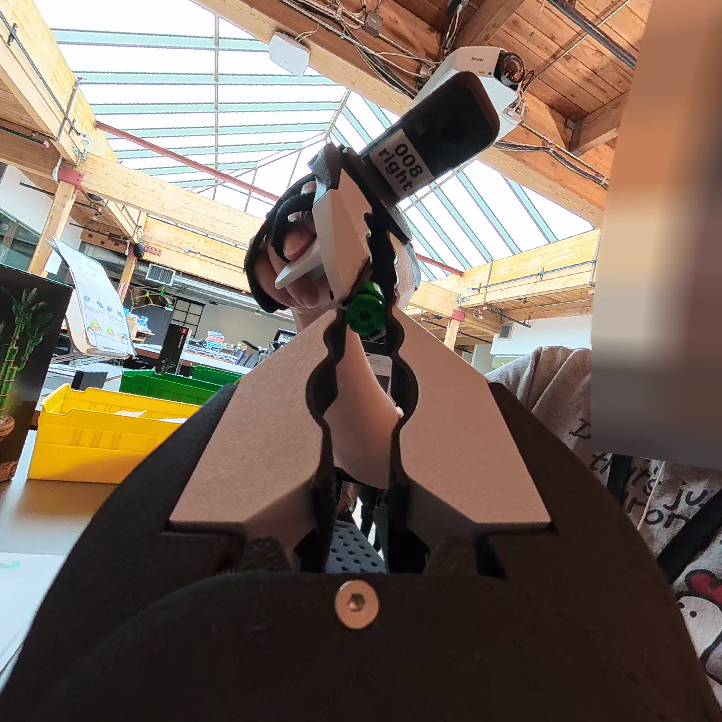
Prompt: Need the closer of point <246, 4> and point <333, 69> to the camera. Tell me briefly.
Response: Point <246, 4>.

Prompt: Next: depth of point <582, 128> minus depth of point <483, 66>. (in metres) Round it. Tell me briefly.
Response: 1.1 m farther.

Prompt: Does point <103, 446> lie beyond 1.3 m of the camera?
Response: No

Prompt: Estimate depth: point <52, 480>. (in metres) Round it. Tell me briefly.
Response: Estimated at 0.5 m.

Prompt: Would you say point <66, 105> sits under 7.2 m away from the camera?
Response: Yes

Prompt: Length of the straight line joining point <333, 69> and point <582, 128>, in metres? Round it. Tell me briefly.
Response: About 2.0 m, straight-line.

